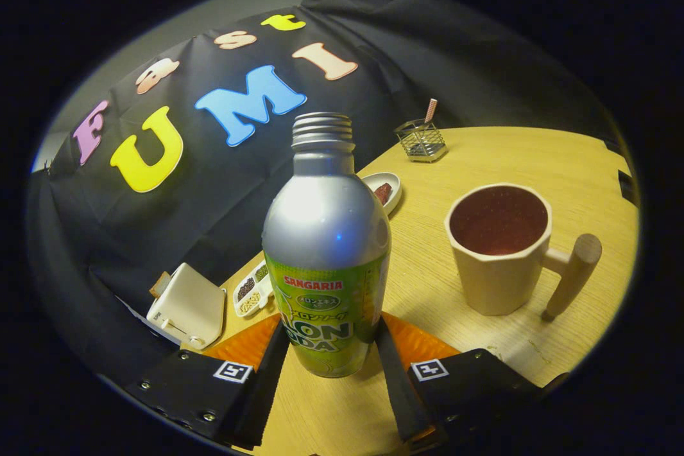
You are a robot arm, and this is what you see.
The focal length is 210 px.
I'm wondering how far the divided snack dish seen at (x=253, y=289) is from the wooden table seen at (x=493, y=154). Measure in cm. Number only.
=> 62.8
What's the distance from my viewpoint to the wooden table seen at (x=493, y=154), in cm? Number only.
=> 33.8
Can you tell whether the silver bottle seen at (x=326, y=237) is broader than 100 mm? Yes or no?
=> no
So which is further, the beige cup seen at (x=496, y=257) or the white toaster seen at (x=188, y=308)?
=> white toaster
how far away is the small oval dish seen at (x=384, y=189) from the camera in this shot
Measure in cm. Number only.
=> 42.8
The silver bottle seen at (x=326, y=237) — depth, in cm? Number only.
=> 8.0
